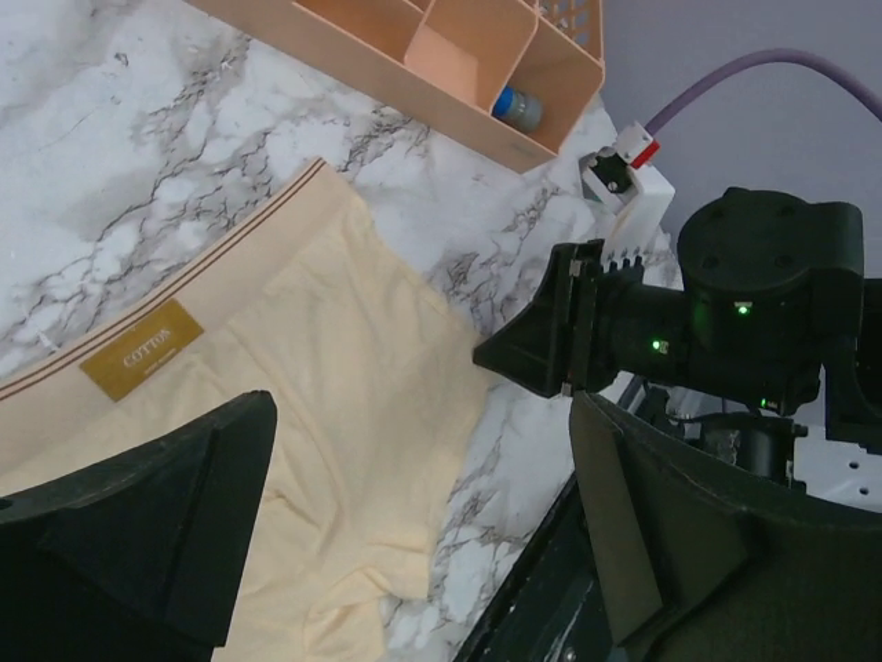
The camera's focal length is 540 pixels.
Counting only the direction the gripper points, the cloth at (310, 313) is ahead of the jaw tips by 148 mm.
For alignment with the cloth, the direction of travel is left.
